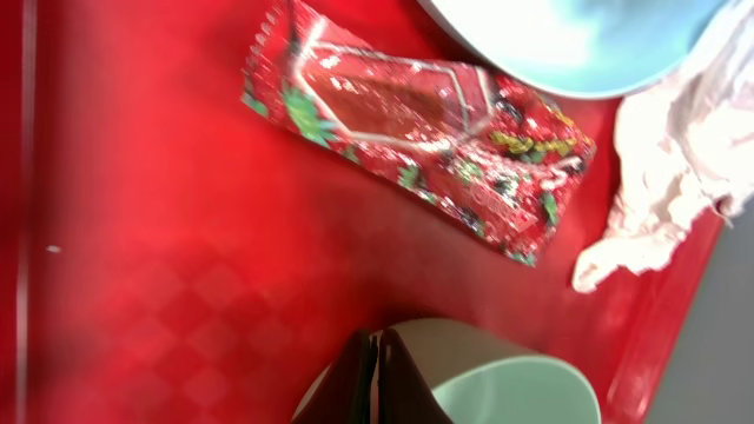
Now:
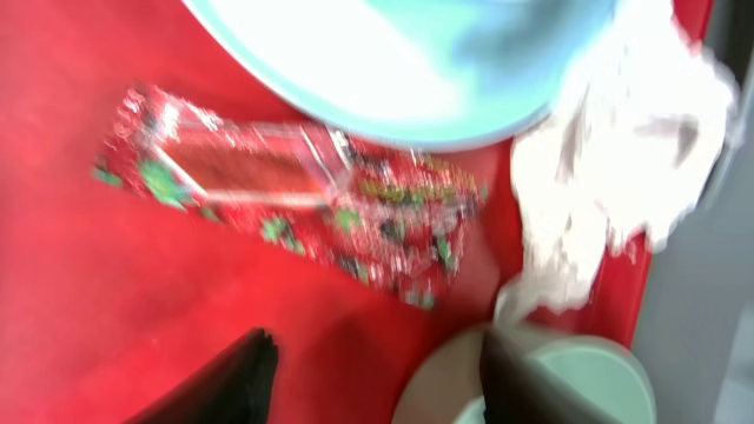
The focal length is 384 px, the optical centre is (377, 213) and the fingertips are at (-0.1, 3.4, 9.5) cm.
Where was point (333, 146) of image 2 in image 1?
[481, 89]
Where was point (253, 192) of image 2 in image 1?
[391, 134]
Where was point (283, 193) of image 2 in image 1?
[419, 138]
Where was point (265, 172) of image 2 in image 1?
[404, 114]
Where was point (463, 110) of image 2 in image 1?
[586, 61]
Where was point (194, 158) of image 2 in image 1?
[336, 91]
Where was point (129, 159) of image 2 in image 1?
[272, 85]
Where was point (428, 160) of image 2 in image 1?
[558, 111]
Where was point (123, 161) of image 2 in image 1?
[266, 87]
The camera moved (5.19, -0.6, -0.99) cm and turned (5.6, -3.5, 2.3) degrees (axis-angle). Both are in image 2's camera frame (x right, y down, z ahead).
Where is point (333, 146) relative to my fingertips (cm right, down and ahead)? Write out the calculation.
In image 1: (481, 89)
Lens distortion: small
With the camera's turn undone = (481, 89) rotated by (-5.6, 3.5, -2.3) degrees = (499, 123)
Parallax in x = 499 - 333 = 166 px
Pixels from centre = 499 - 377 = 122 px
Depth = (focal length * move right - pixels from centre * move ahead) / parallax = (384 * 5.19 - 122 * (-0.99)) / 166 = (1992.96 - (-120.78)) / 166 = 2113.74 / 166 = 12.7 cm
Right of the camera = (x - centre x) * depth / focal length = (333 - 377) * 12.7 / 384 = -1.5 cm
Down from the camera = (y - centre y) * depth / focal length = (146 - 213) * 12.7 / 384 = -2.2 cm
From the fingertips = (right, down, depth) - fingertips = (-1.5, -2.2, 12.7) - (-0.1, 3.4, 9.5) = (-1.4, -5.6, 3.2) cm
Would closing now pinch that exact spot? no
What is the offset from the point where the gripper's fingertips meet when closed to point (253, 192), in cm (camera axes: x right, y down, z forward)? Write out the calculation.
In image 1: (391, 134)
Lens distortion: small
With the camera's turn undone = (391, 134) rotated by (-5.6, 3.5, -2.3) degrees = (412, 171)
Parallax in x = 412 - 253 = 159 px
Pixels from centre = 412 - 377 = 35 px
Depth = (focal length * move right - pixels from centre * move ahead) / parallax = (384 * 5.19 - 35 * (-0.99)) / 159 = (1992.96 - (-34.65)) / 159 = 2027.61 / 159 = 12.8 cm
Right of the camera = (x - centre x) * depth / focal length = (253 - 377) * 12.8 / 384 = -4.1 cm
Down from the camera = (y - centre y) * depth / focal length = (192 - 213) * 12.8 / 384 = -0.7 cm
From the fingertips = (right, down, depth) - fingertips = (-4.1, -0.7, 12.8) - (-0.1, 3.4, 9.5) = (-4.0, -4.1, 3.3) cm
Would closing now pinch that exact spot? no
